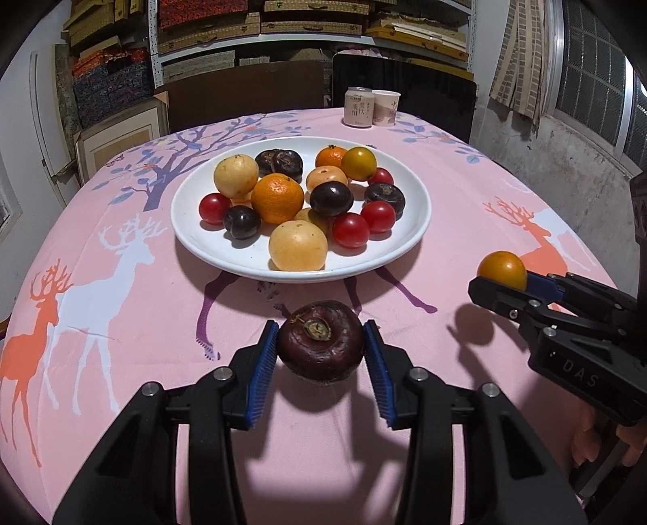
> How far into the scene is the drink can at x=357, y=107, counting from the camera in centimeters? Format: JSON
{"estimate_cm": 44.7}
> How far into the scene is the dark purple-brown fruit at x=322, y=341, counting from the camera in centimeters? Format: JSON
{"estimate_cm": 10.8}
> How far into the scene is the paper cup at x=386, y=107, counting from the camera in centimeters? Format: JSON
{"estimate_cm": 46.3}
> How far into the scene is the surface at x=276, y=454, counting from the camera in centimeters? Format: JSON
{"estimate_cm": 10.7}
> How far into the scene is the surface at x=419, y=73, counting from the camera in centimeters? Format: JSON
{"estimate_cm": 101.0}
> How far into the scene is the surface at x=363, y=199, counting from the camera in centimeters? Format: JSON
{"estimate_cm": 25.9}
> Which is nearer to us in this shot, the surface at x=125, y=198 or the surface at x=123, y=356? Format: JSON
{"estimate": "surface at x=123, y=356"}
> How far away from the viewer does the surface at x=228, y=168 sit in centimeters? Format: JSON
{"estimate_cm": 18.9}
